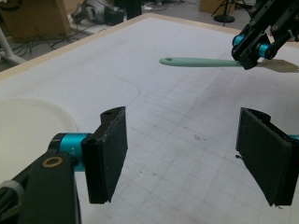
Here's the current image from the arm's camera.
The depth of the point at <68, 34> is 217 centimetres.
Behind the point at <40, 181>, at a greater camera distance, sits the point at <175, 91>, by 27 centimetres.
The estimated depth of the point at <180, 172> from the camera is 21 centimetres.
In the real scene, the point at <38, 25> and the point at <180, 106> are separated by 223 centimetres, point to point.
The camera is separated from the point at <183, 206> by 19 centimetres.
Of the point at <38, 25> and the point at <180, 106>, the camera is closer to the point at <180, 106>.
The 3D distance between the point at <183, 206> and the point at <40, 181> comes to 16 centimetres.
